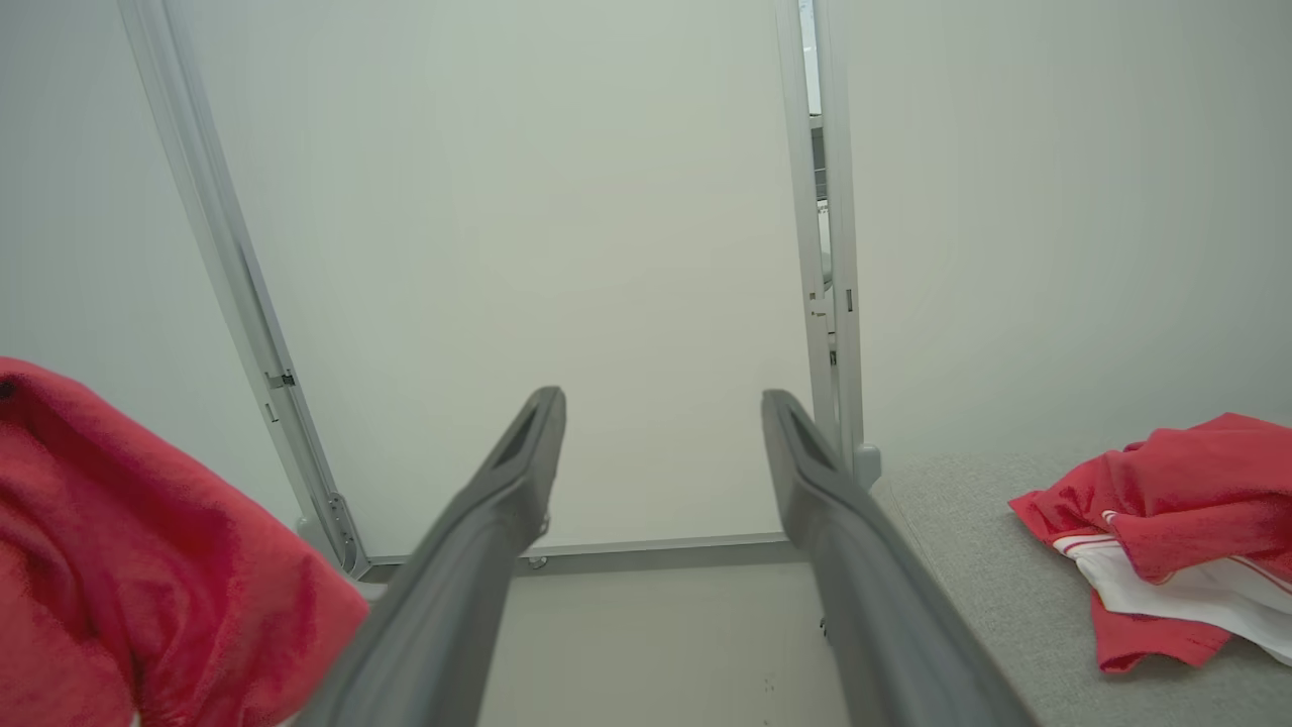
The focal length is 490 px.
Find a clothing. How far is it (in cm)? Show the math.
Pixel: (1177, 503)
Endpoints: (1148, 438), (1163, 653)
Size in the image = √((1163 - 1148)² + (653 - 438)²) = 216 px
Actual size ≈ 12.4 cm
Depth = focal length · actual size / size in the image = 490 · 12.4 / 216 = 28.1 cm
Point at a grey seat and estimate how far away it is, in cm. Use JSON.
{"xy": [1015, 587], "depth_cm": 34.2}
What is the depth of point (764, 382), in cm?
81.9
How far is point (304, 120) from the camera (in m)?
0.815
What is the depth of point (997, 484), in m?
0.451
